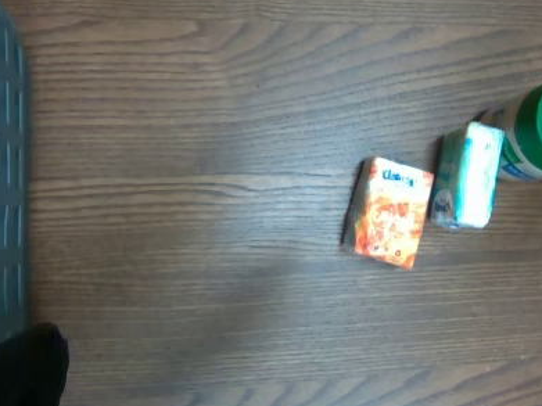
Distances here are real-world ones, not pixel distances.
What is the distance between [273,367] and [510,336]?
198mm

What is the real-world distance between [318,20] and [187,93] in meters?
0.121

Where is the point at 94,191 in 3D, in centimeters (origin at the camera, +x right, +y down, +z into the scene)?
(-12.9, -0.8, 34.3)

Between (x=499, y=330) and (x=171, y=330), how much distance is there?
0.264 m

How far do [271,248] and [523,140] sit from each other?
0.198 meters

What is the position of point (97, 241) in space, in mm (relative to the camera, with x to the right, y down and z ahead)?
(-126, 28, 342)

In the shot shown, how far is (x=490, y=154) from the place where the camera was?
311 mm

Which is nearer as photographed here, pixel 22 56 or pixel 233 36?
pixel 22 56

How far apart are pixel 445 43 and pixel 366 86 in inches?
3.20

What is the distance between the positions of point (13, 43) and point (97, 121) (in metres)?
0.074

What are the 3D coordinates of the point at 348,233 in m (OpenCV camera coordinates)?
(0.060, 0.023, 0.341)

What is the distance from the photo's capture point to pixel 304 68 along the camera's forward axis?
1.175 feet

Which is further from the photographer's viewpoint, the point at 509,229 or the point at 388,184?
the point at 509,229

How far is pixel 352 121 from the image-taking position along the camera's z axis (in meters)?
0.359

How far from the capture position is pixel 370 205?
1.076ft

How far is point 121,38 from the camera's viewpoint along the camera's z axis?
34.9 cm

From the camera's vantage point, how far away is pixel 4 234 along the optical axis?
0.893 ft

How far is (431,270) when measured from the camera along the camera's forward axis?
1.178 feet

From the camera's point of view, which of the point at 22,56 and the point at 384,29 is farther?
the point at 384,29

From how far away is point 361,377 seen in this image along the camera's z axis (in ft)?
1.155

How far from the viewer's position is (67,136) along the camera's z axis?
1.125 feet
